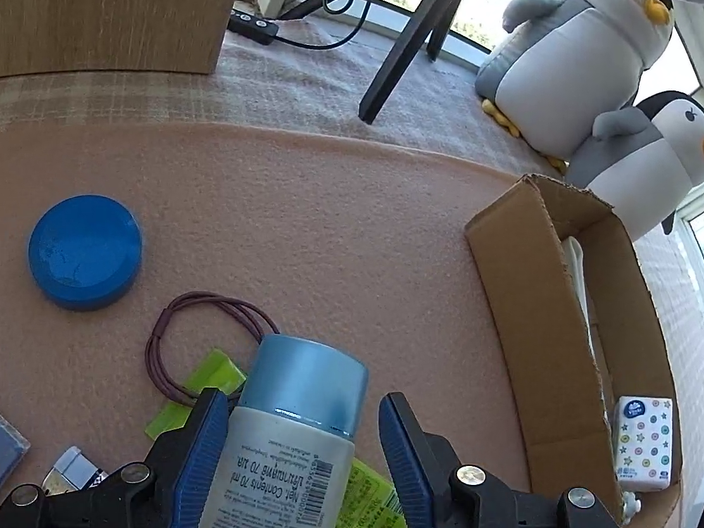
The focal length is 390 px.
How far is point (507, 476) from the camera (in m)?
0.19
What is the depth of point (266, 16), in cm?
27.2
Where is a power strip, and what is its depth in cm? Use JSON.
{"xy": [257, 28], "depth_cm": 24.5}
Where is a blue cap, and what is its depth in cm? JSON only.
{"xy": [309, 382], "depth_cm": 12.5}
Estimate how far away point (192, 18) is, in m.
0.18
